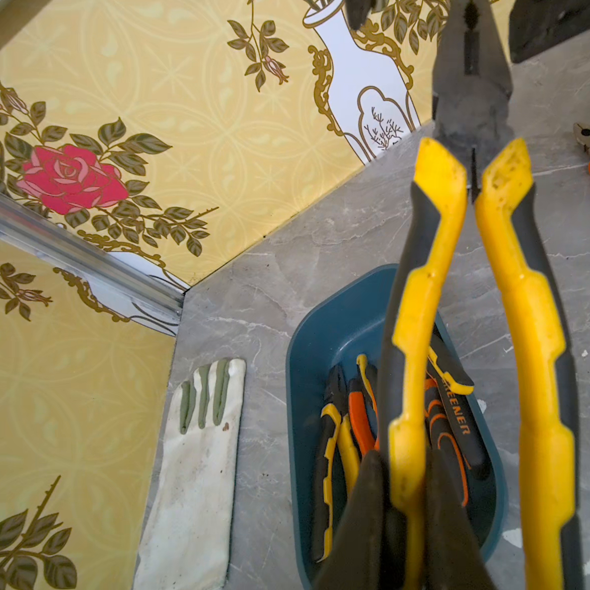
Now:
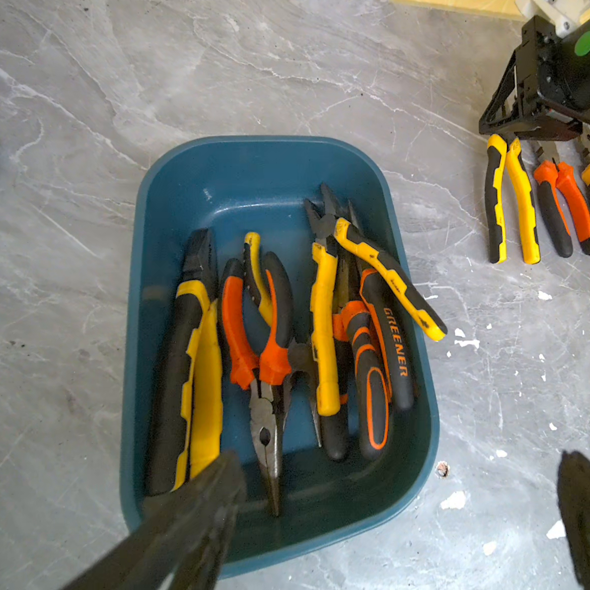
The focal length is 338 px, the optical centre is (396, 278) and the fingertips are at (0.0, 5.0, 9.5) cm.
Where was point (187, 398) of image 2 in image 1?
[328, 488]
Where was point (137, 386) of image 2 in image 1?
[297, 487]
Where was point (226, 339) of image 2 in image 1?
[356, 439]
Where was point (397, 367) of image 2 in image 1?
[459, 427]
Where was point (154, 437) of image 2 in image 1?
[312, 520]
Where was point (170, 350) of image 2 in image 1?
[317, 457]
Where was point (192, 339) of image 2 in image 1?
[328, 446]
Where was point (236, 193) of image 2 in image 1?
[349, 329]
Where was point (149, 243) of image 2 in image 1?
[297, 390]
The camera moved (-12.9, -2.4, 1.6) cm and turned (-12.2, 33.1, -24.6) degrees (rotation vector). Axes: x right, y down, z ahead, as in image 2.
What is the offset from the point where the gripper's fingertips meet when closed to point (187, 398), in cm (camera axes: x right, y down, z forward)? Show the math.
Match in image 1: (328, 488)
Lens distortion: small
Corrected for the turn = (328, 488) rotated by (12.2, -33.1, 24.6) degrees = (-14, 357)
Disparity in x = -14 - 187 = -201 px
Pixels from centre = -14 - 396 = -410 px
Depth = (focal length * move right - pixels from centre * move ahead) / disparity = (338 * (-12.9) - (-410) * 1.6) / (-201) = (-4360.2 - (-656)) / (-201) = -3704.2 / (-201) = 18.4 cm
Right of the camera ≈ -11.4 cm
Down from the camera ≈ 6.1 cm
Offset = (right, down, depth) - fingertips = (-11.4, 6.1, 18.4) - (0.0, 5.0, 9.5) = (-11.4, 1.1, 8.9) cm
Between the fingers? no
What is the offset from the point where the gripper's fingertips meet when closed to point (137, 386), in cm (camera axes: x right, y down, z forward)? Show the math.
Match in image 1: (297, 487)
Lens distortion: small
Corrected for the turn = (297, 487) rotated by (12.2, -33.1, 24.6) degrees = (-77, 347)
Disparity in x = -77 - 137 = -214 px
Pixels from centre = -77 - 396 = -473 px
Depth = (focal length * move right - pixels from centre * move ahead) / disparity = (338 * (-12.9) - (-473) * 1.6) / (-214) = (-4360.2 - (-756.8)) / (-214) = -3603.4 / (-214) = 16.8 cm
Right of the camera ≈ -12.9 cm
Down from the camera ≈ 5.1 cm
Offset = (right, down, depth) - fingertips = (-12.9, 5.1, 16.8) - (0.0, 5.0, 9.5) = (-12.9, 0.1, 7.3) cm
Between the fingers? no
